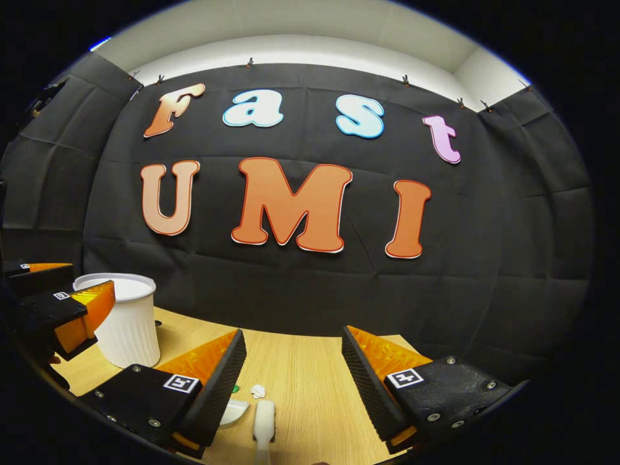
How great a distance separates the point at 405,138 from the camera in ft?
2.16

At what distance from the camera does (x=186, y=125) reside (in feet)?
1.99

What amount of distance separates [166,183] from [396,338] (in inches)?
42.61

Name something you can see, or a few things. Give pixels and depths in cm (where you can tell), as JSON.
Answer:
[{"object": "broom", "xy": [263, 420]}, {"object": "white crumpled scrap", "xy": [257, 390], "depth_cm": 32.2}]

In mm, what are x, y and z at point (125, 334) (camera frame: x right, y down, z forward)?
(-373, 241, 243)

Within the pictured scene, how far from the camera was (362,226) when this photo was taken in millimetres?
644

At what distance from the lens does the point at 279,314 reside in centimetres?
66.0

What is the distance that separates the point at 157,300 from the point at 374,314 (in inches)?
34.32

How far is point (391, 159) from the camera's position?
2.126 feet

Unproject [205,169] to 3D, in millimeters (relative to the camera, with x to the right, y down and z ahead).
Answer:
(-346, -247, 605)

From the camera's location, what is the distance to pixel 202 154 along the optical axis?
0.60m

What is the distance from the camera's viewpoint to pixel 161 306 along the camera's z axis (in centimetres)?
65.4

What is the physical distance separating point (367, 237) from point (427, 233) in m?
0.24

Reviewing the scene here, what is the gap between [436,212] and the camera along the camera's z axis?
0.66m

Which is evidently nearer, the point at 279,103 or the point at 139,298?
the point at 139,298

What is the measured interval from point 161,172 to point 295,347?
0.86 metres

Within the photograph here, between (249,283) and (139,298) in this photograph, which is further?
(249,283)
